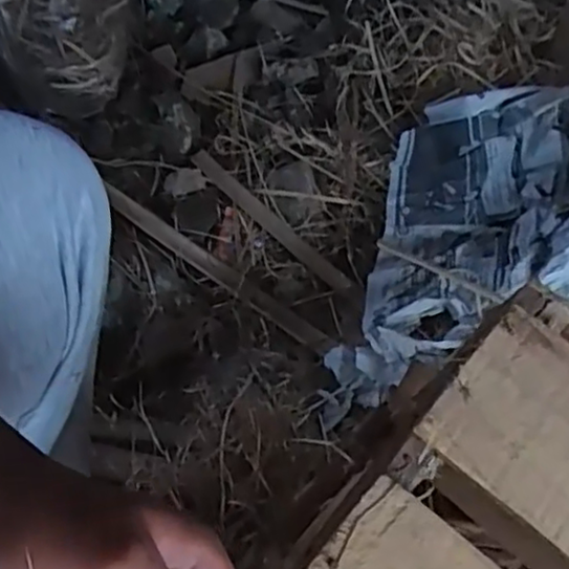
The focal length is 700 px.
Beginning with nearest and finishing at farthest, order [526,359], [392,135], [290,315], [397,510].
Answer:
[397,510] → [526,359] → [290,315] → [392,135]

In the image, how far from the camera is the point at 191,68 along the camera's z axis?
109.1 cm

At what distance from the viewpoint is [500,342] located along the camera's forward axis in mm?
375

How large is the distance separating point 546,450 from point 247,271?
1.897 ft

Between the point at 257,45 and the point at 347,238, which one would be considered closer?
the point at 347,238

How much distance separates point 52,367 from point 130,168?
0.624 metres

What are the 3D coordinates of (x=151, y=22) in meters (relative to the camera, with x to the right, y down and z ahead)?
(-0.217, -0.420, 1.149)

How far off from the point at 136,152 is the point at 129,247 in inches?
6.03

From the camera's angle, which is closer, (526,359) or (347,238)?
(526,359)

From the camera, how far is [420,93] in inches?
39.30

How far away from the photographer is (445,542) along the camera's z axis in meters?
0.332

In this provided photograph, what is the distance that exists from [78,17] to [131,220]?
26.7 cm

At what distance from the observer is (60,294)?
15.37 inches

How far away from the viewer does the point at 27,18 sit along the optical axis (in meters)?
0.888

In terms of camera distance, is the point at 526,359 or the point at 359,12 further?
the point at 359,12

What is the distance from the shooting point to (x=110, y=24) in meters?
0.943

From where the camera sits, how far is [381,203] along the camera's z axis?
97.2 centimetres

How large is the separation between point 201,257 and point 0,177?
0.533m

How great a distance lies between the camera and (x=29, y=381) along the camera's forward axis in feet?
1.270

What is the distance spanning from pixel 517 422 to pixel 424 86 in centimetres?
72.0

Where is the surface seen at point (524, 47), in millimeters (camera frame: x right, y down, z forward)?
(330, -327, 1042)

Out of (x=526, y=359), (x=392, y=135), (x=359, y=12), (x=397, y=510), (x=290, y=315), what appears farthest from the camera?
(x=359, y=12)

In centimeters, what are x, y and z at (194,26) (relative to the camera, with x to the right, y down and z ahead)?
(-14.7, -41.1, 114.9)
